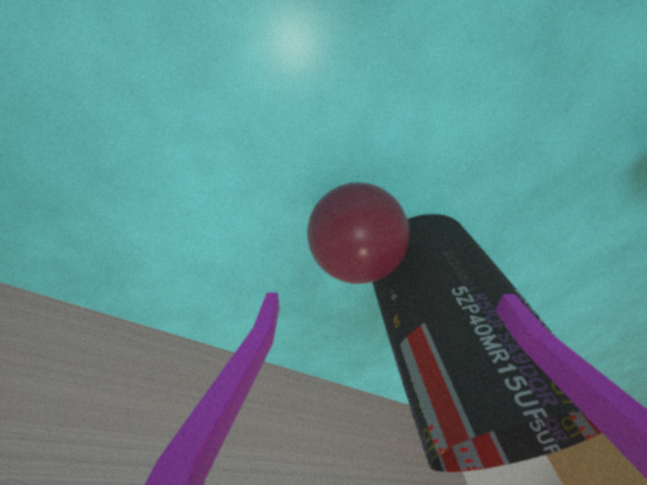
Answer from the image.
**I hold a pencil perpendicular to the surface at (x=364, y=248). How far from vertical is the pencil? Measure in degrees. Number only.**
25

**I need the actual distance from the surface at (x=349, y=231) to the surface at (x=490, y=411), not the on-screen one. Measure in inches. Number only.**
4.2

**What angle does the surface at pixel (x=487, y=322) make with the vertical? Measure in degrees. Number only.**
1

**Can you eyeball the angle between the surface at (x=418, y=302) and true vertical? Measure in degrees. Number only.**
1

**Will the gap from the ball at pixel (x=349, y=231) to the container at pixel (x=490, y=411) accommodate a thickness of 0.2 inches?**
yes

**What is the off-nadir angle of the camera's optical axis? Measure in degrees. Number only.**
41

